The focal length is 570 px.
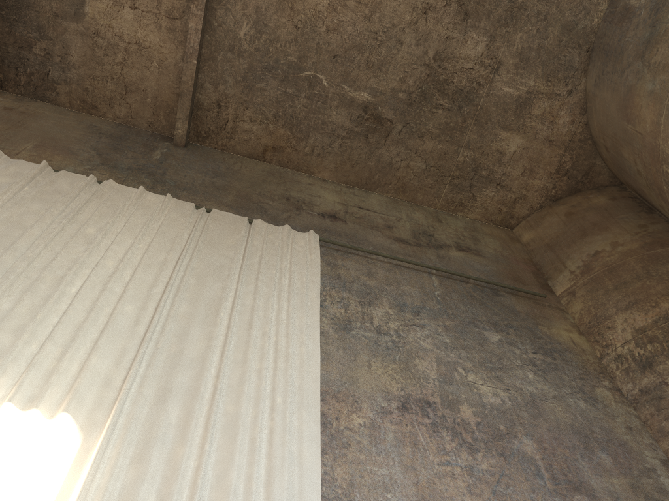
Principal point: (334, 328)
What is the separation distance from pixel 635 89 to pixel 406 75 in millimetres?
3487

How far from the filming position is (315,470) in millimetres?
4448

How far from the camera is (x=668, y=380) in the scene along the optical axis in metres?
6.80

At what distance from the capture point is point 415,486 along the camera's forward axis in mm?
4813

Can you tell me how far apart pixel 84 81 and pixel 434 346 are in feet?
24.1

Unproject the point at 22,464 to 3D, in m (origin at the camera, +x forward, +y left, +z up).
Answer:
(3.79, 2.06, -0.90)

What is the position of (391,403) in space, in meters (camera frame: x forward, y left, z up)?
(5.64, -0.56, -0.74)

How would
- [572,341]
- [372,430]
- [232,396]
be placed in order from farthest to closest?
[572,341] → [372,430] → [232,396]

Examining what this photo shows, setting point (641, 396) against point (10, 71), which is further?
point (10, 71)

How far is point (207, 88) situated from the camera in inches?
378

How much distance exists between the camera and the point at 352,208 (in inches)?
382

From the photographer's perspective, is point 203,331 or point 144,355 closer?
point 144,355

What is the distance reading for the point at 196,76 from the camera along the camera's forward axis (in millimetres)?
9321

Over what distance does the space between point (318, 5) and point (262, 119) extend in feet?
6.53

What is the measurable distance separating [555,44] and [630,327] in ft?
16.2

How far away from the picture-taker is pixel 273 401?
494 cm

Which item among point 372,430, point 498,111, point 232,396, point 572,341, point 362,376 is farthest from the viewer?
point 498,111

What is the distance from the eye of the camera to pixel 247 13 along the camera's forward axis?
9009 mm

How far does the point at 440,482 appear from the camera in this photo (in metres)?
4.93

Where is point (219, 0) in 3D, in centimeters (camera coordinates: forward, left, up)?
(891, 178, 508)

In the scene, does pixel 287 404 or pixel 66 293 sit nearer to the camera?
pixel 287 404

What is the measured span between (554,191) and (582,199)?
1.74 ft

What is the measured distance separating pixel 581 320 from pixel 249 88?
649 centimetres
